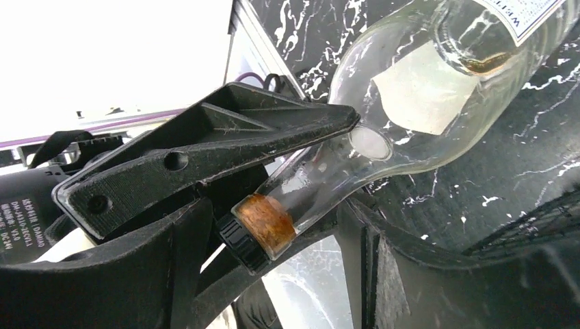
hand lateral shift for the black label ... 137 millimetres left
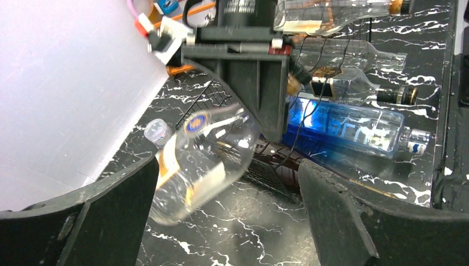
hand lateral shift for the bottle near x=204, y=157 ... 26 millimetres left
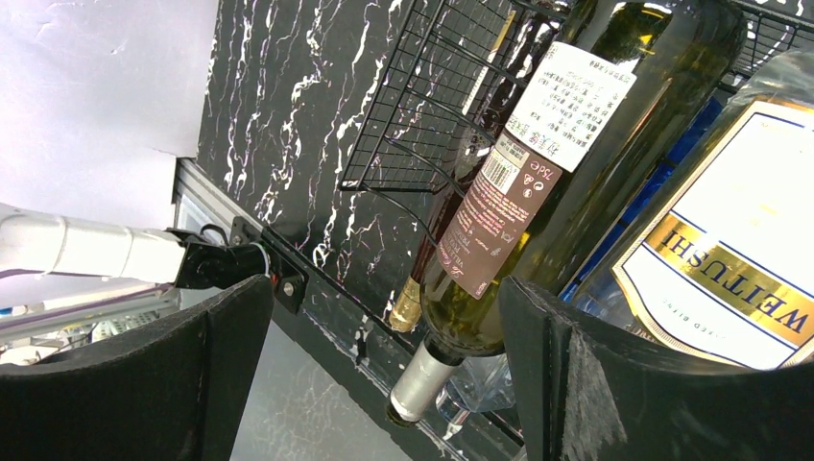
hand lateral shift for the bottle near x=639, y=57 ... 104 millimetres right
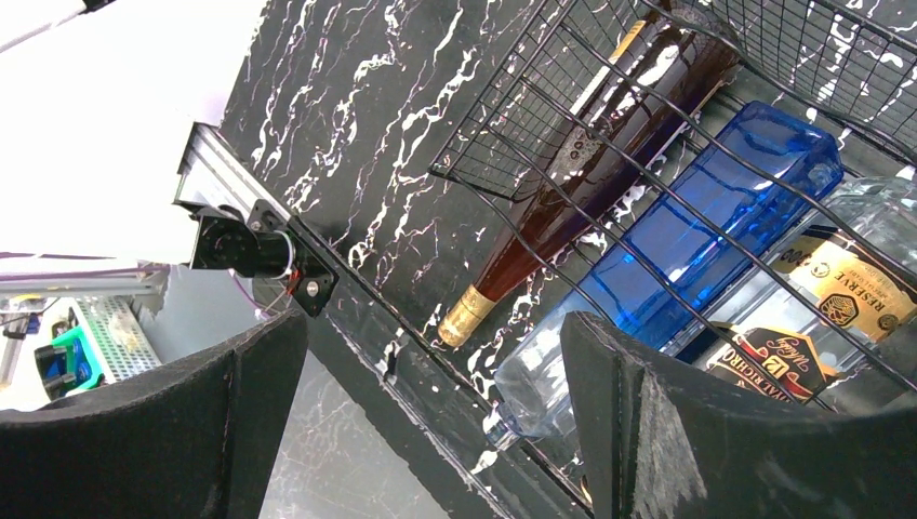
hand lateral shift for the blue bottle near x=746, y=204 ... 190 millimetres right
